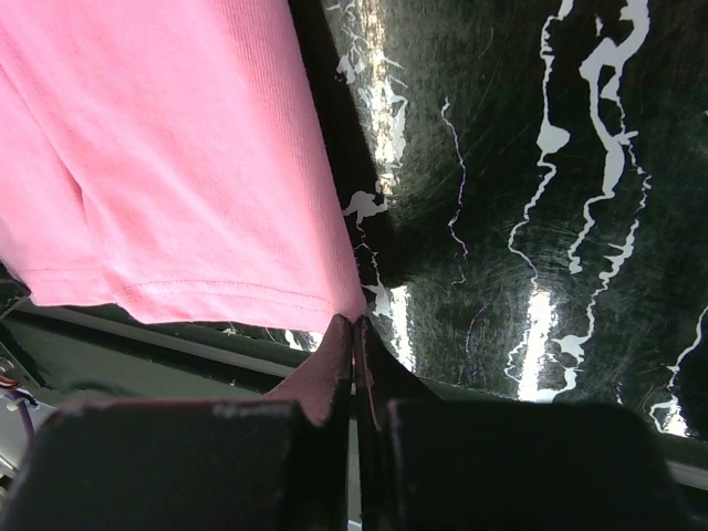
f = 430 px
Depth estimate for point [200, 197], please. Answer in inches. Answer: 5.8 in.
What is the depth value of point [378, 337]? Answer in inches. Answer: 4.8 in.
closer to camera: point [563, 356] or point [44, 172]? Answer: Point [563, 356].
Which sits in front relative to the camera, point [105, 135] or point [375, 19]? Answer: Point [375, 19].
